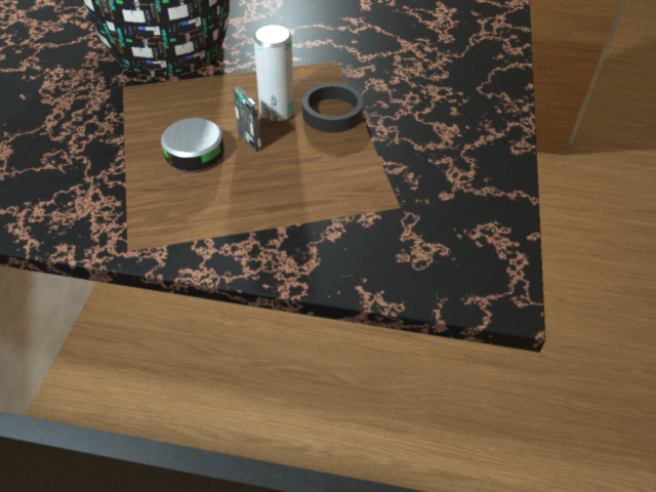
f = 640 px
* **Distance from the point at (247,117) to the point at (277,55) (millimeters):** 94
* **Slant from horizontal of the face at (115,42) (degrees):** 80
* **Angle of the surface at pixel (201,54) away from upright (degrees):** 18
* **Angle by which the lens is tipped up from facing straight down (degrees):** 41
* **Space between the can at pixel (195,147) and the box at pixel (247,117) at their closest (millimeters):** 32
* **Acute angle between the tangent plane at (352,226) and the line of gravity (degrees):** 90
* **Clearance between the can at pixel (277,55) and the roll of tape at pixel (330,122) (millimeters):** 12
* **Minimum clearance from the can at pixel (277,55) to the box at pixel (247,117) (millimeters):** 38
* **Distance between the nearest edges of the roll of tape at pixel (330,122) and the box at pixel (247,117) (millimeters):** 89
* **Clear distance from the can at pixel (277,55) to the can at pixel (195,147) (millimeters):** 81
